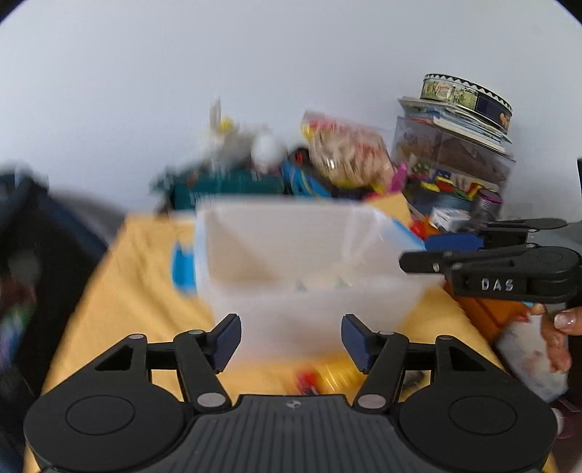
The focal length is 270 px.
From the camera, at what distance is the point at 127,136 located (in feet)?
1.990

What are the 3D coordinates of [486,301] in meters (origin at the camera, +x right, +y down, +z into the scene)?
(0.332, 0.072, 0.365)

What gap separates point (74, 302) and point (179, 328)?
531mm

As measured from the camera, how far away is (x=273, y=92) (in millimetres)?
612

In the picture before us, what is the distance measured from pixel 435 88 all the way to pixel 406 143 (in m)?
0.194

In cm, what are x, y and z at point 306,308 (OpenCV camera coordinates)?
(1.4, 4.4, 23.4)

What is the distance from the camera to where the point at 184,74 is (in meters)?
0.542

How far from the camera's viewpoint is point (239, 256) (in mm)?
360

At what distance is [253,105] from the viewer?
0.625m

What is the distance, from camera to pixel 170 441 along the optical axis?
43 millimetres

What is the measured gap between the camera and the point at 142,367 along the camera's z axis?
0.069 meters

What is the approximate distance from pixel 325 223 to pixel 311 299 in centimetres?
18.5

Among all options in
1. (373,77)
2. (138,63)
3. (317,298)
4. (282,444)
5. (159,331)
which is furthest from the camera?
(373,77)

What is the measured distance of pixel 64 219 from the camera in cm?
48.1

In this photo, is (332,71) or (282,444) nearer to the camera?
(282,444)

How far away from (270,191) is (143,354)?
1.766 feet

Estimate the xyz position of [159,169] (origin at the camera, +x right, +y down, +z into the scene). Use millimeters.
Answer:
(-376, -256, 683)

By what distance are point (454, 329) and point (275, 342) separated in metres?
0.296

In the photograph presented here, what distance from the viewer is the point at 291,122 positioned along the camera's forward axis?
666mm

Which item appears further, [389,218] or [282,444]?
[389,218]

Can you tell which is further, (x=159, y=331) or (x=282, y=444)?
(x=159, y=331)

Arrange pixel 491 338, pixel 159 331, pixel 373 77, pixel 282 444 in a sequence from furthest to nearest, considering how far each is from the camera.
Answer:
pixel 373 77, pixel 491 338, pixel 159 331, pixel 282 444

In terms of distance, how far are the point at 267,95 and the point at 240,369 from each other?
64.5 centimetres
